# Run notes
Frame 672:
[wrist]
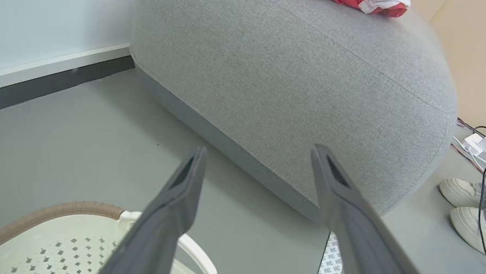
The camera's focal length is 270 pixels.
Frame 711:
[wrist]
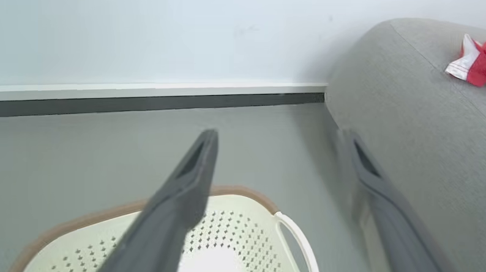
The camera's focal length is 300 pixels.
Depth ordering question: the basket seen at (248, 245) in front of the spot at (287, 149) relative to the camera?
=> yes
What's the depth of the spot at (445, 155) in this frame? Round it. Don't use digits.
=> forty centimetres
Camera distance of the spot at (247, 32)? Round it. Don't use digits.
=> sixty centimetres
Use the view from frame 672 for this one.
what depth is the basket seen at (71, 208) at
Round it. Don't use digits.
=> twenty-five centimetres
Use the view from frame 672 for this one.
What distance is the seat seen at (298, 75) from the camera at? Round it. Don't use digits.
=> thirty-six centimetres
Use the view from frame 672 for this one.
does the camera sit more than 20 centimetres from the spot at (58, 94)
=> yes
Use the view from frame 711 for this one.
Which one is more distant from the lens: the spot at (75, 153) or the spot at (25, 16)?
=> the spot at (75, 153)
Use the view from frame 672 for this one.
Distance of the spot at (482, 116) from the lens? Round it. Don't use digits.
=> one hundred eleven centimetres
